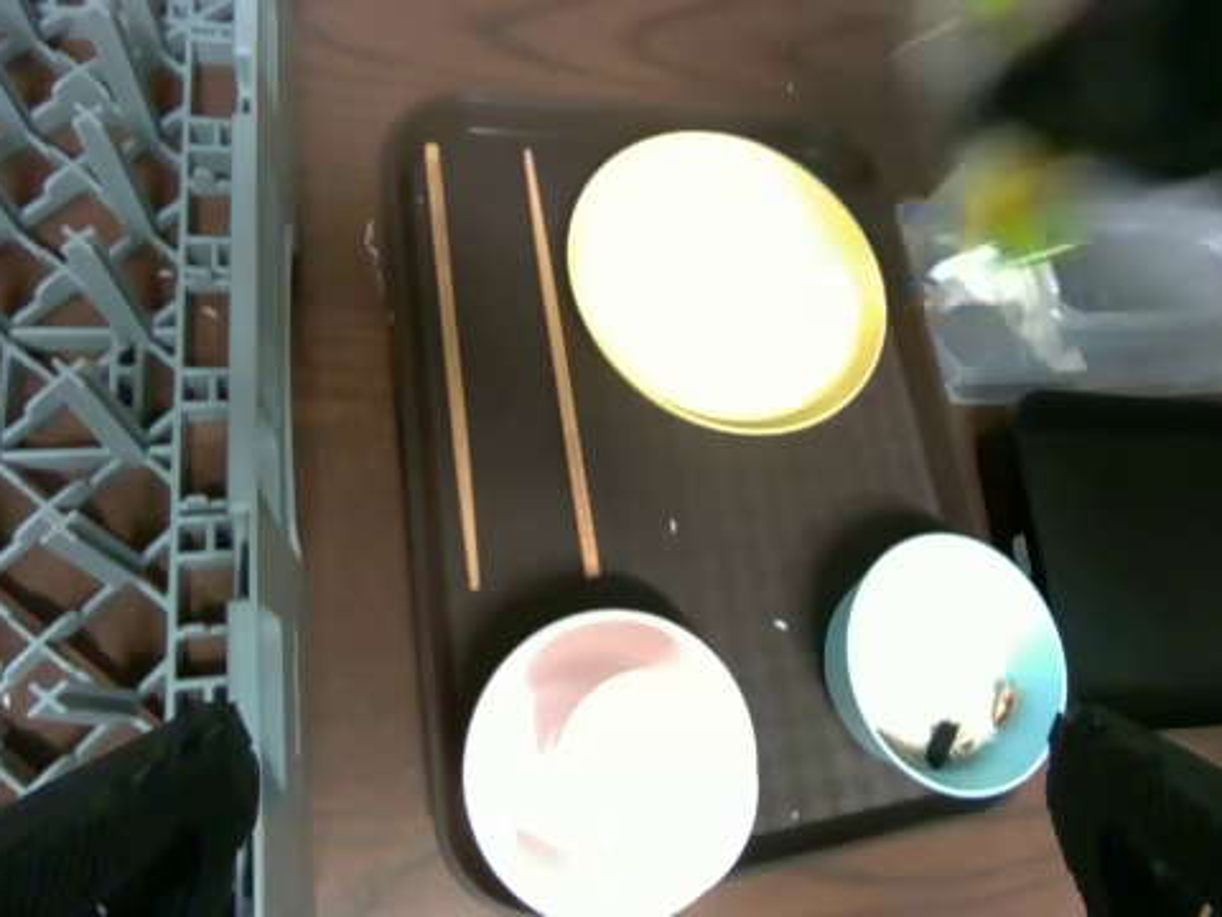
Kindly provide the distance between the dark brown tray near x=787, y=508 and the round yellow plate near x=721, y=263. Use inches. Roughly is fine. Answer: 6 in
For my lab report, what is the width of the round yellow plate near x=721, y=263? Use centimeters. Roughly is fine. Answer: 19 cm
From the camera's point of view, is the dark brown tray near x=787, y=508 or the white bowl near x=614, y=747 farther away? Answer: The dark brown tray
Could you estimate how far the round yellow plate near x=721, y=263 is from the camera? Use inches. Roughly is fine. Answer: 19 in
